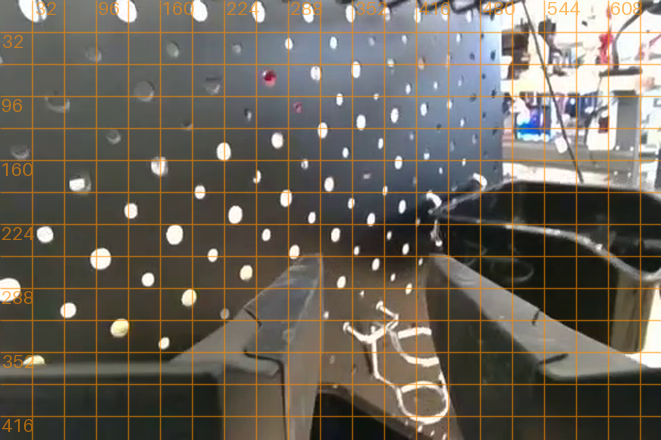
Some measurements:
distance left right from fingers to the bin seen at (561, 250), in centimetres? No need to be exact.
It's 9 cm to the right.
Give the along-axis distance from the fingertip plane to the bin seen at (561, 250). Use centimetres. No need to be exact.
That'd be 8 cm.
